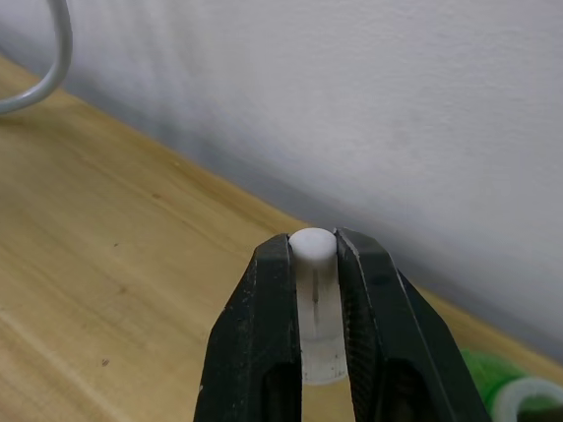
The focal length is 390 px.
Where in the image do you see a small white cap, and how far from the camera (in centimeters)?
[314,253], 9.4 centimeters

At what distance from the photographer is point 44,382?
0.124 meters

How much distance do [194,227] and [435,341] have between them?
0.122 meters

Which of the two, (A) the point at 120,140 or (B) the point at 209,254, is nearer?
(B) the point at 209,254

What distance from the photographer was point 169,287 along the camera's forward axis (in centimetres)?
14.8

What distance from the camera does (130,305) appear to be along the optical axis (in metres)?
0.142

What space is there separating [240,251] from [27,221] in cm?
9.2

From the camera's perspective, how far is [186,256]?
0.515ft

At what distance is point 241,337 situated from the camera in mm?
62

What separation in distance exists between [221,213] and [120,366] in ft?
0.239

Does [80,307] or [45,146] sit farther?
[45,146]

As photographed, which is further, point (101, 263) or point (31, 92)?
point (31, 92)

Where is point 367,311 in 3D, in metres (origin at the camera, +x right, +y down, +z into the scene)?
(0.015, 0.018, 0.068)

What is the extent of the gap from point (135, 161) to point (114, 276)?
63mm

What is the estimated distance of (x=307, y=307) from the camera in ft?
0.326

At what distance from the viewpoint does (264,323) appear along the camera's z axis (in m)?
0.063

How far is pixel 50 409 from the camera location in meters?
0.119

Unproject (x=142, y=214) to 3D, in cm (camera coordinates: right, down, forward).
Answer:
(-6.1, 0.2, 16.7)
